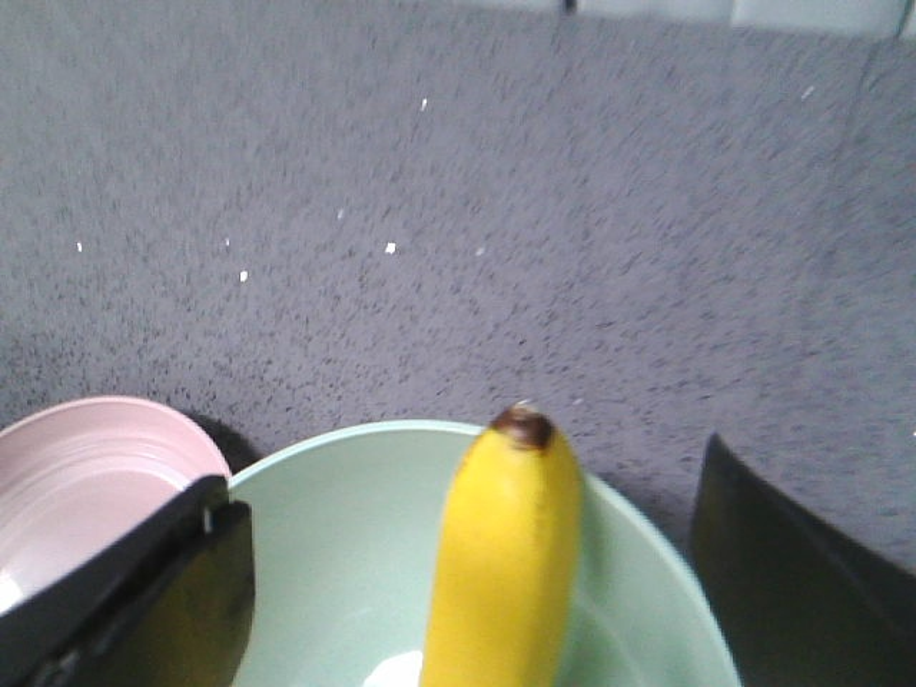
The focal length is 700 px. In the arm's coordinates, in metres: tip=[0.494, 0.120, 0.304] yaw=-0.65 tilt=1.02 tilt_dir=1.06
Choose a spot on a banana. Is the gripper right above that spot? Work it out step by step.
Banana: at (507, 557)
Where the gripper would land: (550, 658)
Gap right in the picture ≈ -0.006 m
Gap up in the picture ≈ 0.019 m
Picture right, in the arm's axes = (cos(yaw), sin(yaw)) = (cos(-0.65), sin(-0.65)) = (0.796, -0.605)
Picture up, in the arm's axes = (-sin(yaw), cos(yaw)) = (0.605, 0.796)
Move = gap right × picture right + gap up × picture up = -0.006 × (0.796, -0.605) + 0.019 × (0.605, 0.796) = (0.007, 0.019) m
Target = tip + move = (0.494, 0.120) + (0.007, 0.019) = (0.501, 0.139) m
Length of the move = √(0.007² + 0.019²) = 0.02025 m
Lined up (within 0.02 m)? 0.02025 ≥ 0.02, so no
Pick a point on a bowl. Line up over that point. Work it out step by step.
Bowl: at (348, 501)
Where the gripper would land: (550, 658)
Gap right in the picture ≈ -0.068 m
Gap up in the picture ≈ 0.056 m
Picture right, in the arm's axes = (cos(yaw), sin(yaw)) = (cos(-0.65), sin(-0.65)) = (0.796, -0.605)
Picture up, in the arm's axes = (-sin(yaw), cos(yaw)) = (0.605, 0.796)
Move = gap right × picture right + gap up × picture up = -0.068 × (0.796, -0.605) + 0.056 × (0.605, 0.796) = (-0.020, 0.086) m
Target = tip + move = (0.494, 0.120) + (-0.020, 0.086) = (0.474, 0.206) m
Length of the move = √((-0.020)² + 0.086²) = 0.088 m
Lined up before moving (within 0.02 m)? 0.088 ≥ 0.02, so no
